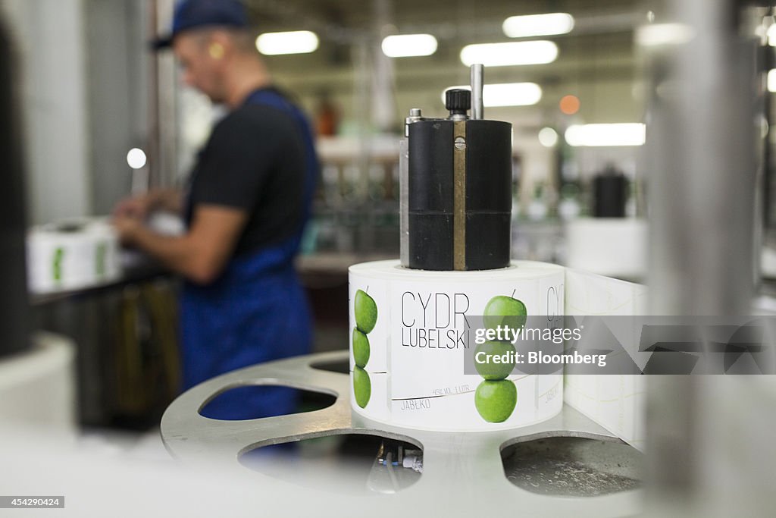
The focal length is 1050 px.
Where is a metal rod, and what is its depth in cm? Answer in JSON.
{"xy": [477, 91], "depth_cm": 106.5}
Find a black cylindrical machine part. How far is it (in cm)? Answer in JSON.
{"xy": [470, 192], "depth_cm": 102.7}
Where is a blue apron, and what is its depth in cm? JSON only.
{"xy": [250, 311], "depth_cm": 208.7}
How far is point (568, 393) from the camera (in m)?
1.073
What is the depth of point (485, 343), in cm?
97.7
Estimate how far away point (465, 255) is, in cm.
103.0
